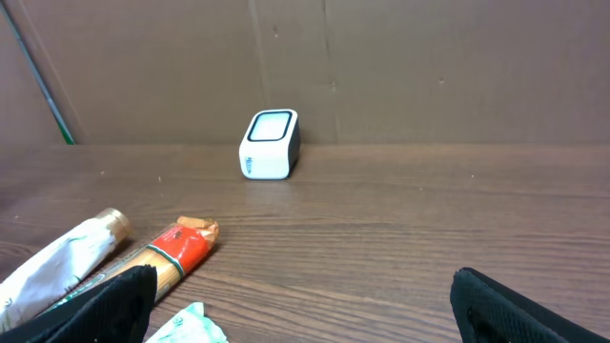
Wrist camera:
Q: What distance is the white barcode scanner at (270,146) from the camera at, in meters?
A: 0.52 meters
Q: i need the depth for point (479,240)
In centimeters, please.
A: 35 centimeters
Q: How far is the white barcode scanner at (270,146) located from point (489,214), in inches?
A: 13 inches
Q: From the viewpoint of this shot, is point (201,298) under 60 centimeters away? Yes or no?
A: yes
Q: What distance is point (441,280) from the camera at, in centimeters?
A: 30 centimeters
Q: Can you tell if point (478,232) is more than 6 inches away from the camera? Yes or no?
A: yes
